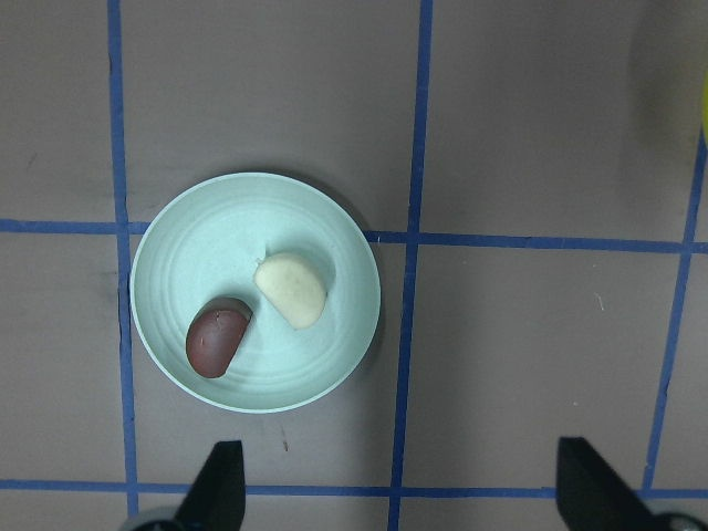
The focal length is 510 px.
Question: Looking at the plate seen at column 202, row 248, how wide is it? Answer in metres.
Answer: That'd be about 0.200 metres.

